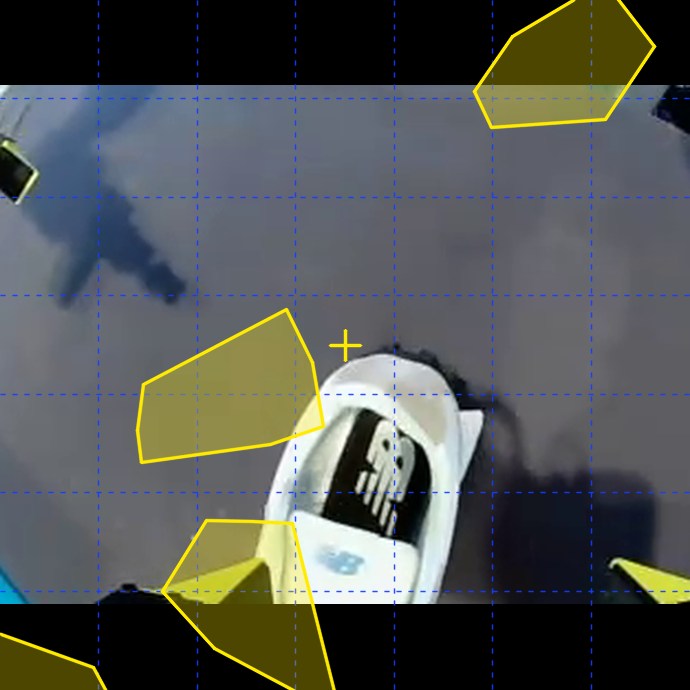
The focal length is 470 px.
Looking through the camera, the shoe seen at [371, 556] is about 199 mm away.
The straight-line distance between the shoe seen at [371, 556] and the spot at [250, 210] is 269 mm.
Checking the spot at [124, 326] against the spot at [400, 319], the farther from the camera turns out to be the spot at [124, 326].
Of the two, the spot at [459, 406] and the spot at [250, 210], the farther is the spot at [250, 210].
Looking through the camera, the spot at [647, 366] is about 261 mm away.
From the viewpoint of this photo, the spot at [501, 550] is 261 mm away.
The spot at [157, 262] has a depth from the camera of 366 mm.
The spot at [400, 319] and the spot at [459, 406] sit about 69 mm from each other.
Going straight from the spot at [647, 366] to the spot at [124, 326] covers 398 mm.
